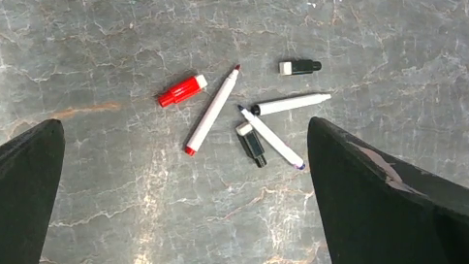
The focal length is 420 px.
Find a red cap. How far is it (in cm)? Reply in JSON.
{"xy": [184, 90], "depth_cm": 33.5}
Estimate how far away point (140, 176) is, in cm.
33.5
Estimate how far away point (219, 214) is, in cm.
36.0
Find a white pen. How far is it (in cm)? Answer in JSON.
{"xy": [264, 130], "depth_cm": 36.6}
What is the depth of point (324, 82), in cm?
39.6
